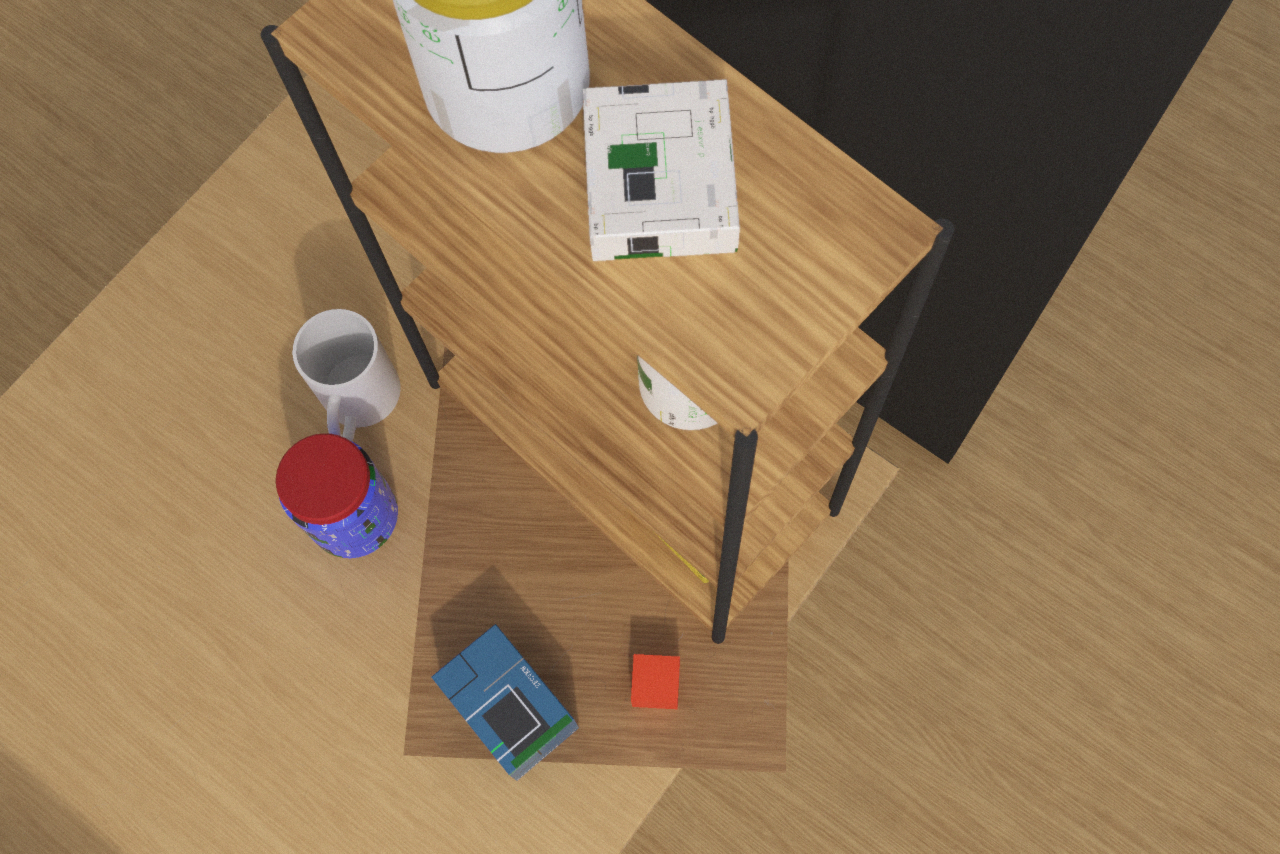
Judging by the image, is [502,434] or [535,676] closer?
[535,676]

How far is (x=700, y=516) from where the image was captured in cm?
102.2

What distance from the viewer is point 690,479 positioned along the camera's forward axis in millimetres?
849

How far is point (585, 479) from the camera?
1216mm

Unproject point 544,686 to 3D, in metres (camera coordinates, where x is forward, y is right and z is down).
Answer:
(1.114, -0.077, 0.209)

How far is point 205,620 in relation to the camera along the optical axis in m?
1.200

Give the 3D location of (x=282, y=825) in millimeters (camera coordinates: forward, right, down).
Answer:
(1142, -296, 330)

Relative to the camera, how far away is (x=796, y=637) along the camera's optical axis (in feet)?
6.668

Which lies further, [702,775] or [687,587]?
[702,775]

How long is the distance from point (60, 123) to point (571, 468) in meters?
1.565

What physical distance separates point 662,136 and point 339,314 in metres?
0.560

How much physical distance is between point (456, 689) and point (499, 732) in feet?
0.163

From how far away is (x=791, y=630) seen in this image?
2.036 metres

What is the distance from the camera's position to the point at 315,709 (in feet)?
3.848

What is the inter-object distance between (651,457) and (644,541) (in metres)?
0.350

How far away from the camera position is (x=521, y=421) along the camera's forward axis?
123.5cm

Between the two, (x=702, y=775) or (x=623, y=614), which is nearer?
(x=623, y=614)

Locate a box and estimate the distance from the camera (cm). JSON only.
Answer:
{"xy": [660, 170], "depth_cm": 69.1}
